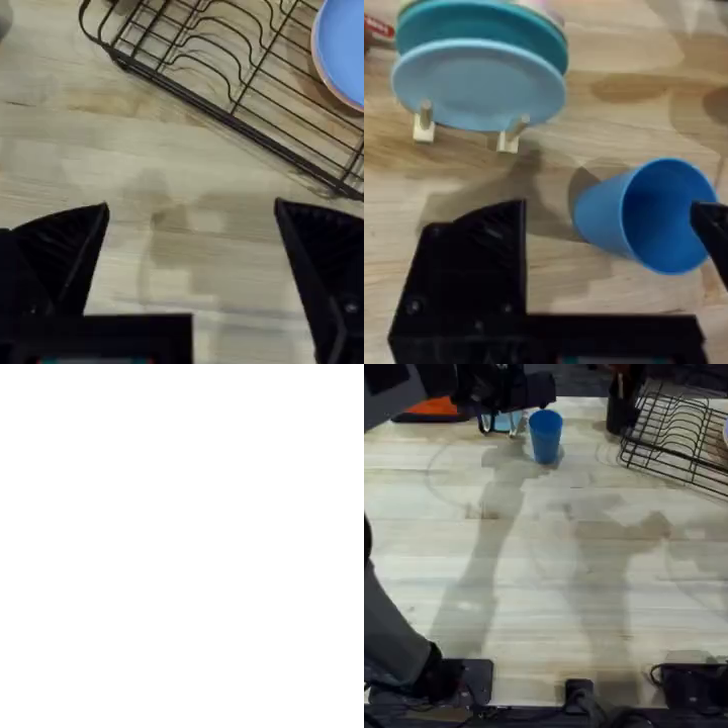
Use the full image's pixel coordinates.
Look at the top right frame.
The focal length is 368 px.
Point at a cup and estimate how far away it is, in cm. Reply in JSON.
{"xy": [650, 214], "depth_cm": 29.6}
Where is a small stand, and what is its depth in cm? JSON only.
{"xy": [424, 124], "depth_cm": 27.2}
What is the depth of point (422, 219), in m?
0.294
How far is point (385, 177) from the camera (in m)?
0.290
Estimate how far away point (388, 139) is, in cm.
29.4
